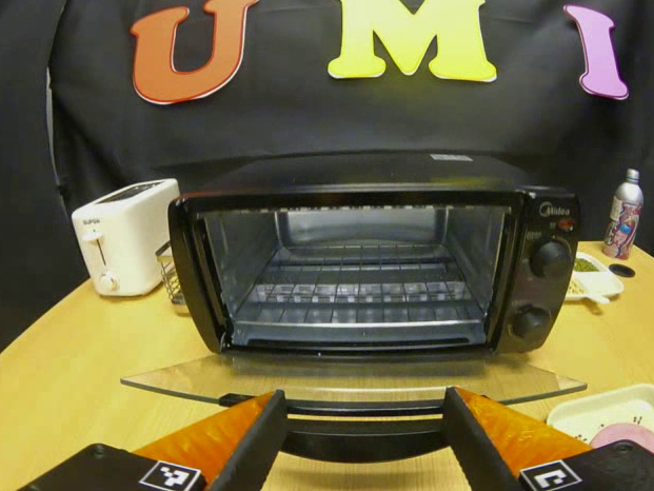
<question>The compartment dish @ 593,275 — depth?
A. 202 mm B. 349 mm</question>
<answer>B</answer>
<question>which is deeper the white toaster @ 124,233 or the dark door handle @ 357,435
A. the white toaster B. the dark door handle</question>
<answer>A</answer>
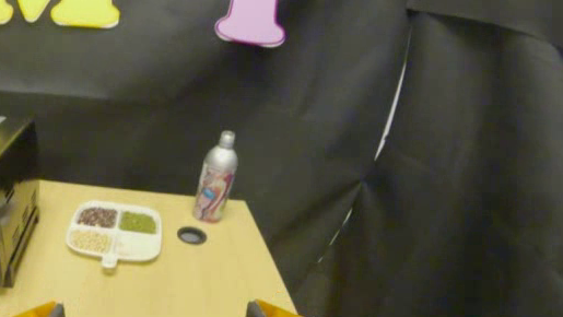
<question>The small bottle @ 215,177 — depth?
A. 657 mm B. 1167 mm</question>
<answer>A</answer>
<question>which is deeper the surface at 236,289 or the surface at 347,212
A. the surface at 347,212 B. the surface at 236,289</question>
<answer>A</answer>
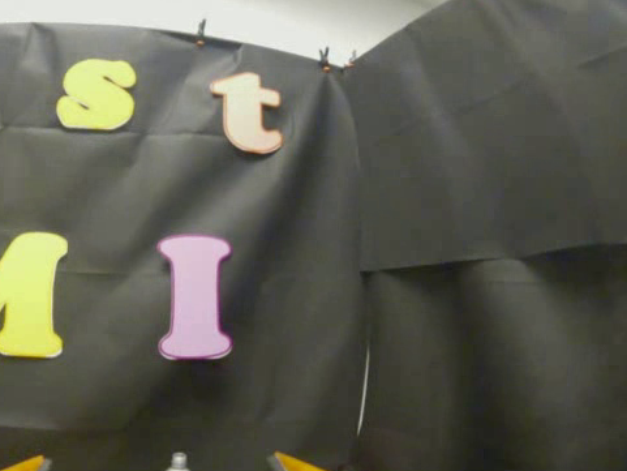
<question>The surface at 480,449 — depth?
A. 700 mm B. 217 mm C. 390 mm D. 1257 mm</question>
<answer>A</answer>
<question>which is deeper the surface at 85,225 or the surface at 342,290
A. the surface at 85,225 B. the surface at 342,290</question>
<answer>B</answer>
